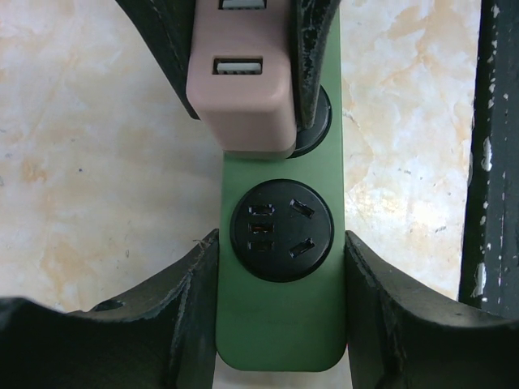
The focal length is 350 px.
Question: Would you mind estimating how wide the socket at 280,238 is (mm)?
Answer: About 36mm.

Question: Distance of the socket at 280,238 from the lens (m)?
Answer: About 0.12m.

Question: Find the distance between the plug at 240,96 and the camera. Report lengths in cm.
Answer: About 9cm.

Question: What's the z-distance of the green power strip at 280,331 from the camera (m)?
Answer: About 0.12m.

